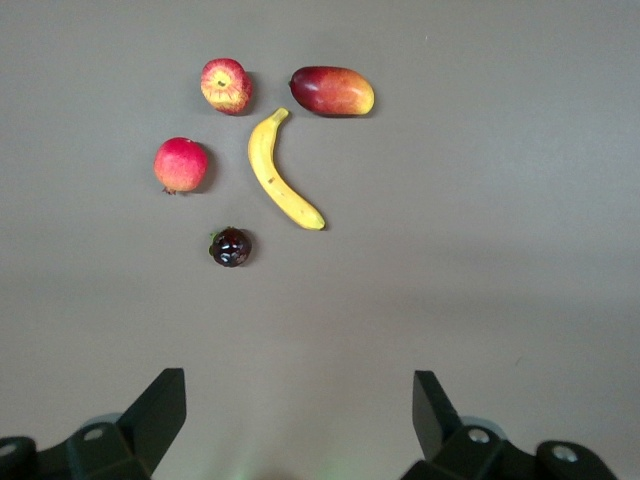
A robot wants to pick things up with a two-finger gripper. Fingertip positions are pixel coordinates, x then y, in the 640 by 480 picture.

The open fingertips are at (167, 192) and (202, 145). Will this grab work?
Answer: Yes

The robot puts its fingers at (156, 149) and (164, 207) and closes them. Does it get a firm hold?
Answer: No

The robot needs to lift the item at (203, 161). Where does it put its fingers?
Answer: [[180, 195], [184, 134]]

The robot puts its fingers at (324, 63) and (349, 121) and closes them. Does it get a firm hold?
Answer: Yes

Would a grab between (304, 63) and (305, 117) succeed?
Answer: Yes

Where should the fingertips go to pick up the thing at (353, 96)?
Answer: [[329, 121], [332, 62]]

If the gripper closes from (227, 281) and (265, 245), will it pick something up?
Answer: No

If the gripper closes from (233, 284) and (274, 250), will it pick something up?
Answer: No

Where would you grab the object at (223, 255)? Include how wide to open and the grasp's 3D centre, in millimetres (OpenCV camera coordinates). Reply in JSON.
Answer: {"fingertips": [[221, 224], [245, 268]], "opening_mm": 79, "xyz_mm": [-141, 4, 612]}

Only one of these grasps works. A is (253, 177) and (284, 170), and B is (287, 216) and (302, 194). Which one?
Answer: A

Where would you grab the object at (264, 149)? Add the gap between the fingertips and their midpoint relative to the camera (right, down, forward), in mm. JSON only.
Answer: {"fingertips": [[256, 184], [289, 173]], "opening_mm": 54, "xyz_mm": [-78, -101, 601]}

